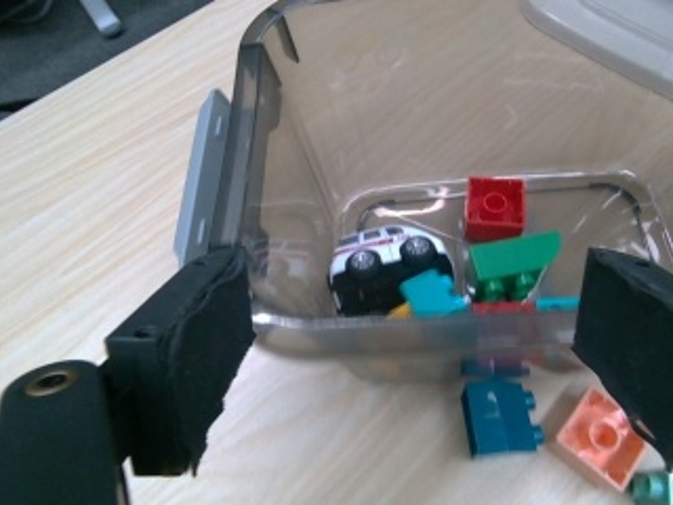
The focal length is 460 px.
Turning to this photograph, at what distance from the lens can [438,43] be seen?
273mm

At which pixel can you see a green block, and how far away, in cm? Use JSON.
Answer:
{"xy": [512, 261], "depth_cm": 22.5}

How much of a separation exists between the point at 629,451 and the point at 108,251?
31.8cm

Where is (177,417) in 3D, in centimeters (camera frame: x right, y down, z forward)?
(-2.3, 2.4, 7.0)

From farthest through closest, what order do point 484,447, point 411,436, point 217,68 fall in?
point 217,68
point 411,436
point 484,447

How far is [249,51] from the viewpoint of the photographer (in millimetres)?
188

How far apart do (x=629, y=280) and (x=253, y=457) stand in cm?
21.0

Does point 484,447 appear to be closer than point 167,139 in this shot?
Yes

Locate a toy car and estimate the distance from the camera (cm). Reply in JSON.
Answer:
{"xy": [383, 261], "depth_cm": 22.5}

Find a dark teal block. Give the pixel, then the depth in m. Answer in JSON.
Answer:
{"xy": [501, 417], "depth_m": 0.195}

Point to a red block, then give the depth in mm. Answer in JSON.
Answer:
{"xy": [495, 209], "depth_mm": 256}

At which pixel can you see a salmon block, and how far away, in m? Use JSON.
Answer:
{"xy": [598, 434], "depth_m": 0.197}

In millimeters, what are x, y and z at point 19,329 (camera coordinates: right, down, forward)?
(-193, 47, 297)

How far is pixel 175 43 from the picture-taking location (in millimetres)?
414

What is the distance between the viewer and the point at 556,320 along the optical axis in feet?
0.378

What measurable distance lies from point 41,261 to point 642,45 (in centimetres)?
44.9

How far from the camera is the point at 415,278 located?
22.3cm

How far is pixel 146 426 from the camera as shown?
70mm

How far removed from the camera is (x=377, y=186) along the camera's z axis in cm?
30.3

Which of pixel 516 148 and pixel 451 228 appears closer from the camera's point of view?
pixel 451 228

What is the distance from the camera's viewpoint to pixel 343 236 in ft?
0.942

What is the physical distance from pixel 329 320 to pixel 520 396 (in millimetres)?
132
